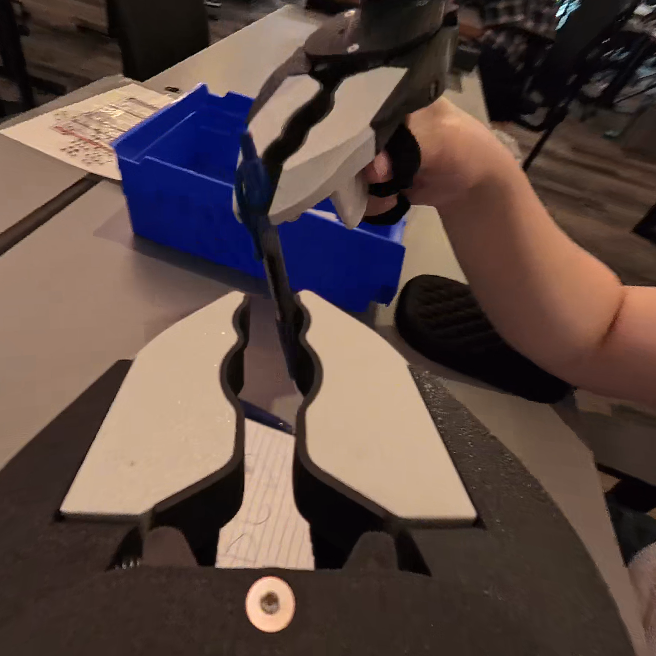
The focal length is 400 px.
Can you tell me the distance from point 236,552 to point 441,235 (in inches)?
19.32

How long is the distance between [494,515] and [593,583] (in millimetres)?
14

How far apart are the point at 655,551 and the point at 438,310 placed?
303mm

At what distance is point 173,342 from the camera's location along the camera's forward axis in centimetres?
9.7

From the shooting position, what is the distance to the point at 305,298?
0.395 ft

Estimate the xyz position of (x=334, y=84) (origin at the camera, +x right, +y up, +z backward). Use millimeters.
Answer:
(2, 130, -216)

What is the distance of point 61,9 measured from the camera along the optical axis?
9.342ft

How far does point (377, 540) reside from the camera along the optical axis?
0.06 m

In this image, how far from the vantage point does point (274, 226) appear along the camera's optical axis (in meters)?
0.18

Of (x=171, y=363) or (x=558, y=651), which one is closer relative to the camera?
(x=558, y=651)

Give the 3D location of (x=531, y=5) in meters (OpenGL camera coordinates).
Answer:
(0.790, 1.284, -1.712)

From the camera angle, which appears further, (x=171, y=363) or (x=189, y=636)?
(x=171, y=363)

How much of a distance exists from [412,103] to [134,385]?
6.45 inches

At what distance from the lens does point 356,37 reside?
0.21m

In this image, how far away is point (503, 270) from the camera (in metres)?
0.34

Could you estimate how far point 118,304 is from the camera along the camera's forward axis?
348 mm

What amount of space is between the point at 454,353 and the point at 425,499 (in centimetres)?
35.8

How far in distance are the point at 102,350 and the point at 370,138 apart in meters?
0.27

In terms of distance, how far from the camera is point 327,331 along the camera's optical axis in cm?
10.8

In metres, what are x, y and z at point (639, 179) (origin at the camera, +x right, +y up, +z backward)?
(2.304, 1.119, -3.379)
